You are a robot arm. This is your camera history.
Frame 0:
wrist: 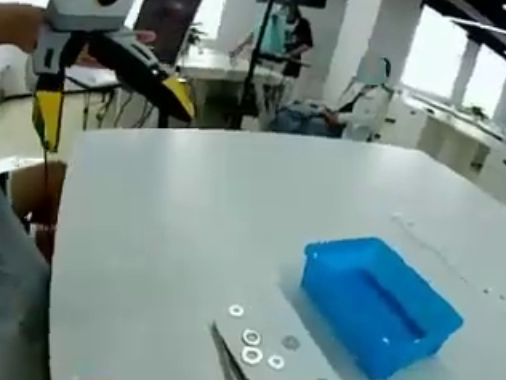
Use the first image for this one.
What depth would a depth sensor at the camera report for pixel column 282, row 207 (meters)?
0.57 metres.

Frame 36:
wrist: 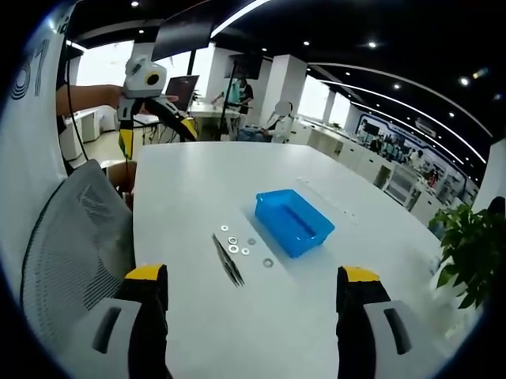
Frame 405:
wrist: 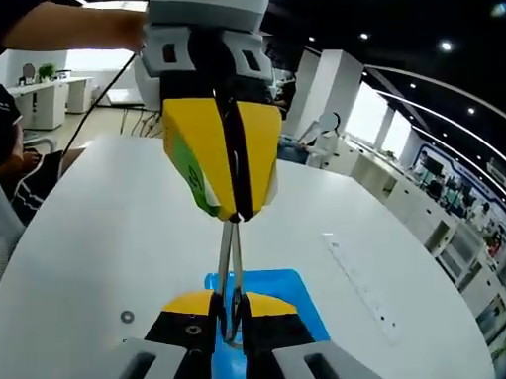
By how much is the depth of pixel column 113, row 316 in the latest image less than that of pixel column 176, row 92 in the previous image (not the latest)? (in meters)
0.62 metres.

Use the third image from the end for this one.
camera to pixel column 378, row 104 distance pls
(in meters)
2.32 metres.

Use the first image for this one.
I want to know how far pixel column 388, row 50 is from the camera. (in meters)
3.96 metres.

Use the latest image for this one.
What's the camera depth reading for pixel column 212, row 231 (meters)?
0.35 metres.

